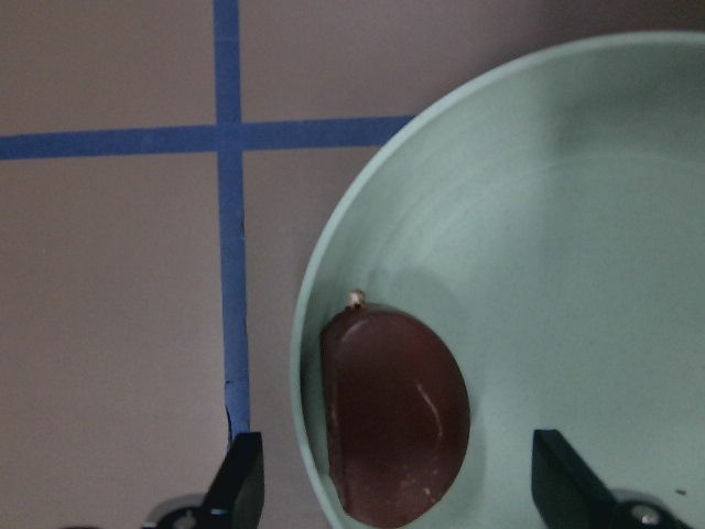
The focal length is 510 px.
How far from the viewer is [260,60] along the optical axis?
0.593 feet

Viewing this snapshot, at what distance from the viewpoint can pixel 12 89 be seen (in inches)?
7.88

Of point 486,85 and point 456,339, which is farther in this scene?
point 456,339

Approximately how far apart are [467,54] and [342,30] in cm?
4.3

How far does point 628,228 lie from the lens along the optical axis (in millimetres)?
162

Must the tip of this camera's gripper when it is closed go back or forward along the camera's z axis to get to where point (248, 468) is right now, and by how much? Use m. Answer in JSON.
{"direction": "back", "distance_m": 0.032}

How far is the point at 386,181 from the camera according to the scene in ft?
0.513

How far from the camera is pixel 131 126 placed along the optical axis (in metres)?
0.192

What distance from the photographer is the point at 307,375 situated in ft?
0.536

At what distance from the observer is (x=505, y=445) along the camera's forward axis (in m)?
0.175

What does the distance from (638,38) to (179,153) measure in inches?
5.99

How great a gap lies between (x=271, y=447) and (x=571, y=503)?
11.2 cm

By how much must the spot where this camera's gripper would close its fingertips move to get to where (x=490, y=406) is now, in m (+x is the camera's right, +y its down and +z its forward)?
(0.034, -0.010, 0.015)

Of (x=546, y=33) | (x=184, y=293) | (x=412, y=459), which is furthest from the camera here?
(x=184, y=293)

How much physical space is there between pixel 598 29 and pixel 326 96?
3.54 inches

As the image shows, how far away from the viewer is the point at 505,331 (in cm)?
17.2

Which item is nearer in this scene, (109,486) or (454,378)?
(454,378)

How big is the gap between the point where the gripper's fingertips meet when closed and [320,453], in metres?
0.024

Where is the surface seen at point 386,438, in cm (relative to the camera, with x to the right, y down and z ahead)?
(0.8, 4.7, 14.1)

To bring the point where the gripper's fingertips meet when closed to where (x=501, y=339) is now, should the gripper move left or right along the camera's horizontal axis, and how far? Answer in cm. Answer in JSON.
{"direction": "right", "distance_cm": 3.7}

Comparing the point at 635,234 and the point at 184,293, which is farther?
the point at 184,293

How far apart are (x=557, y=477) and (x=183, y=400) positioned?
13.8cm

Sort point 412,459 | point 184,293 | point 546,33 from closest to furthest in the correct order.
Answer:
point 412,459
point 546,33
point 184,293

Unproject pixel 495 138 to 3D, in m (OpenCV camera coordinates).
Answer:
(0.043, -0.040, 0.159)

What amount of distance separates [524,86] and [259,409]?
0.144 m

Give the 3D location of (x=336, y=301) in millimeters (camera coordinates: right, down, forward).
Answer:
(-6, 11, 167)

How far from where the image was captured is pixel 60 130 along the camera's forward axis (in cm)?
19.8
